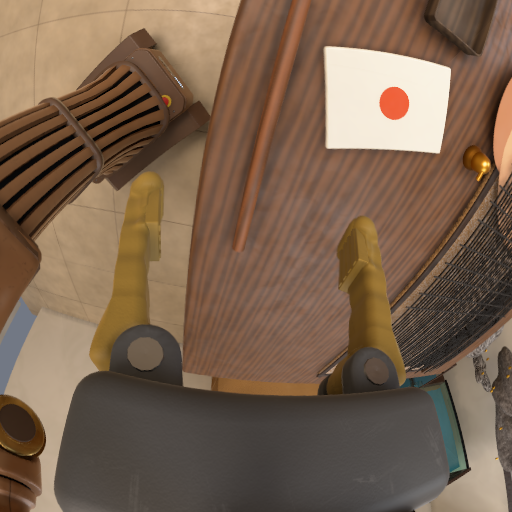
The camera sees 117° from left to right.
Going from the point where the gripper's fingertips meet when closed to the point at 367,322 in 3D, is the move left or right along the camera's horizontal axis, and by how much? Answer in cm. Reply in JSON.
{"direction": "right", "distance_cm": 4.0}

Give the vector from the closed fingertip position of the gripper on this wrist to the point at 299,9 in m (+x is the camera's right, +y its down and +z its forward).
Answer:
(0.043, -0.225, 0.030)

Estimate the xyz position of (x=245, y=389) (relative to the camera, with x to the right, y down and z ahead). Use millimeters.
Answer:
(-64, 817, 1392)

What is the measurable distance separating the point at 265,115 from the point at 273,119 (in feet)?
0.033

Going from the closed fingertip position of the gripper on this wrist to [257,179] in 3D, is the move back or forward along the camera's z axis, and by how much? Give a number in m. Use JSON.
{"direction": "forward", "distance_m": 0.169}

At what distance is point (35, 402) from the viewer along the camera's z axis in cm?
123.5

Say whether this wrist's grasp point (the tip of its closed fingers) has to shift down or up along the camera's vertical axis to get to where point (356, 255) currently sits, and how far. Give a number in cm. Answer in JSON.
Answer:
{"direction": "down", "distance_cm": 2.3}

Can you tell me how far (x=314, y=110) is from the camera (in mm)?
259

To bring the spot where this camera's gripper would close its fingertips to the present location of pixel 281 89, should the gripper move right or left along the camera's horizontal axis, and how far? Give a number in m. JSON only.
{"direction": "right", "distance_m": 0.026}

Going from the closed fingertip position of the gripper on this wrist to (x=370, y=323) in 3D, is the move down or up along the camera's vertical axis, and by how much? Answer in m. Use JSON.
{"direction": "down", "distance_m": 0.048}

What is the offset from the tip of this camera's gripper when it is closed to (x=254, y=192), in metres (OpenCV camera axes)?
(-0.003, -0.058, 0.181)

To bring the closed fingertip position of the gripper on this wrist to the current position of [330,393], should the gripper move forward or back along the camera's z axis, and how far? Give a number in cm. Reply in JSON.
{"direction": "back", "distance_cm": 6.3}

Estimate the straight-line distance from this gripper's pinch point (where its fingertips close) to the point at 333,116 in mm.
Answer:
207

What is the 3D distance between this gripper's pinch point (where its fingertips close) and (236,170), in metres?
0.202

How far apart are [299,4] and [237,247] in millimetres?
331

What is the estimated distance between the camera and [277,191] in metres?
0.335

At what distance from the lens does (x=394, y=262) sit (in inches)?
16.84

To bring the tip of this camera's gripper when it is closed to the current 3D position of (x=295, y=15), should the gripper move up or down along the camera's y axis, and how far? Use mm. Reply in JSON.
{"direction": "up", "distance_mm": 219}

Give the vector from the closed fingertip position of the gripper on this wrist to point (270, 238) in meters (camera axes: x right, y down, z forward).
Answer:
(0.021, -0.004, 0.256)
